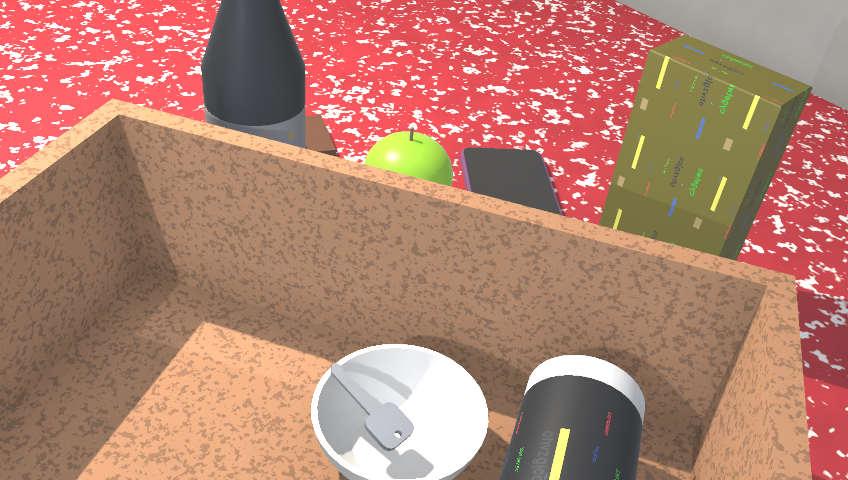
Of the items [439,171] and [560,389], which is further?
[439,171]

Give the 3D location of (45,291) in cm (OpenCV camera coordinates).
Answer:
(-20.2, 2.7, 42.3)

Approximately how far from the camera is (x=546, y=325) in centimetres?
43.6

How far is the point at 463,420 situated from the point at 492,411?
0.112 ft

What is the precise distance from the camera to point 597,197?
2.105ft

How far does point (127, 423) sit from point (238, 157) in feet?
0.51

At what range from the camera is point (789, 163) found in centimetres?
71.3

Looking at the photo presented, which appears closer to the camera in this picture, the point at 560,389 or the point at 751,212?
the point at 560,389

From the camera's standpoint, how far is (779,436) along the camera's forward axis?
30.6 centimetres

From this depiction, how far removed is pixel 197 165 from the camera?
1.469 ft

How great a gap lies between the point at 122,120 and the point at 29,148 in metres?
0.23

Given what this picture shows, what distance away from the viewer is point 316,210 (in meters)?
0.44

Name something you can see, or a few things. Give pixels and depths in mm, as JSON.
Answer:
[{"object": "bowl", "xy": [421, 396], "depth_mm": 441}]

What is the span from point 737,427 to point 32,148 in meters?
0.54

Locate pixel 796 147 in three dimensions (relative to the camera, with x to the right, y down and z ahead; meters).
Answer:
(0.346, -0.086, 0.737)

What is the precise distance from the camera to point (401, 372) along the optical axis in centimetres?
44.2

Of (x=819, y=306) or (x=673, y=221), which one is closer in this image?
(x=673, y=221)

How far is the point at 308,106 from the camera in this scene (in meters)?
0.71
